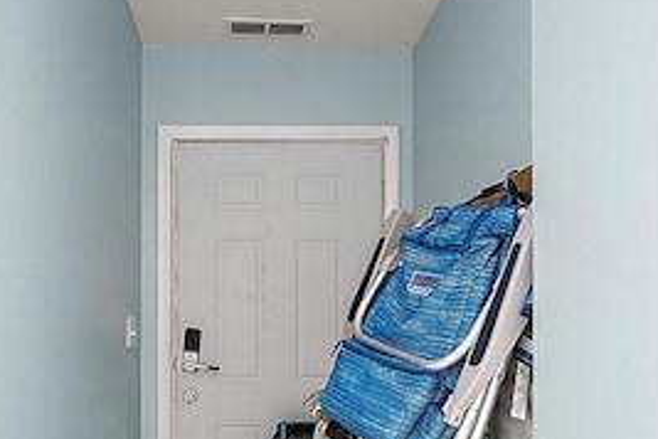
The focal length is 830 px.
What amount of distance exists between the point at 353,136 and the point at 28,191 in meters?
2.47

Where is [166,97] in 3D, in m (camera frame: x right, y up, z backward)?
(-0.79, 0.58, -4.01)

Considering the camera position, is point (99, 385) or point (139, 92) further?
point (139, 92)

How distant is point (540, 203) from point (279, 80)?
287cm

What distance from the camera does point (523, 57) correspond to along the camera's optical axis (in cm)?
264

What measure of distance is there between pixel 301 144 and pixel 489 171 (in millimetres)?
1333

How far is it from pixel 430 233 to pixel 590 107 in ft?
3.95

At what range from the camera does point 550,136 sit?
133 cm

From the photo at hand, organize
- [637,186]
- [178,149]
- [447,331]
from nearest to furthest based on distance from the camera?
[637,186], [447,331], [178,149]

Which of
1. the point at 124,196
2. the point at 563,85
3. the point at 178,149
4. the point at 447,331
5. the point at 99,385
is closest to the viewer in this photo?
the point at 563,85

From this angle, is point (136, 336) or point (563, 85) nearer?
point (563, 85)

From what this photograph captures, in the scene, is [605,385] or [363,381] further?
[363,381]

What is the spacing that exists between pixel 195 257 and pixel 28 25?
2203 mm

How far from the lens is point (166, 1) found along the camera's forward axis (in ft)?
11.6

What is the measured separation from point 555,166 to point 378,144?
2.86 m

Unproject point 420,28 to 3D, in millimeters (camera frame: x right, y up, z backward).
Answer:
(377, 835, -3980)

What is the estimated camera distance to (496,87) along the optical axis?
2908 millimetres

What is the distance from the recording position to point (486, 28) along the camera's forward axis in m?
3.04

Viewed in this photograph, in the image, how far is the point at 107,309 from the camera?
9.53 ft

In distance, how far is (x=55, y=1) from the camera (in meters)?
2.12

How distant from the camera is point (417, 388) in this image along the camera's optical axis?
6.81 ft

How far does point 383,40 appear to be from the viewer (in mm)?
4100

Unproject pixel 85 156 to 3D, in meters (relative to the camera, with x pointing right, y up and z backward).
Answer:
(-0.76, 0.20, -2.51)
